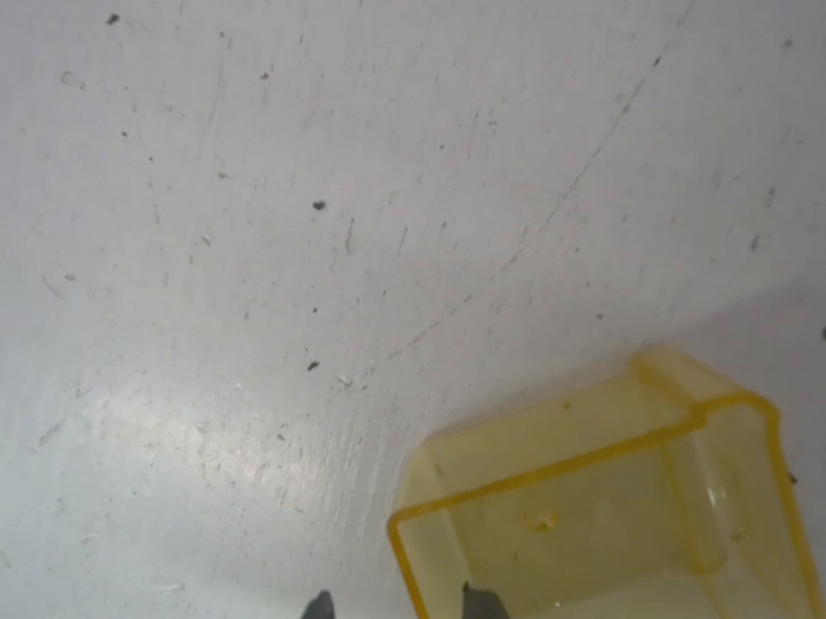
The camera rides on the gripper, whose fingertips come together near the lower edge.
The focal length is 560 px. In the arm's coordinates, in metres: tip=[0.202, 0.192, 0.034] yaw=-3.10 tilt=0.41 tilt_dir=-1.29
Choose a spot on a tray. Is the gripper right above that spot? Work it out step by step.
Tray: at (624, 559)
Going straight down, the gripper lands at: (382, 543)
Offset right in the picture ≈ 0.048 m
Offset up in the picture ≈ 0.000 m
Picture right, in the arm's axes = (cos(yaw), sin(yaw)) = (cos(-3.10), sin(-3.10)) = (-0.999, -0.042)
Picture up, in the arm's axes = (-sin(yaw), cos(yaw)) = (0.042, -0.999)
Move = offset right · picture right + offset up · picture up = 0.048 · (-0.999, -0.042) + 0.000 · (0.042, -0.999) = (-0.048, -0.002) m
New position = tip + move = (0.202, 0.192) + (-0.048, -0.002) = (0.154, 0.190) m
Length of the move = √((-0.048)² + (-0.002)²) = 0.048 m
Lined up (within 0.02 m)? 0.048 ≥ 0.02, so no
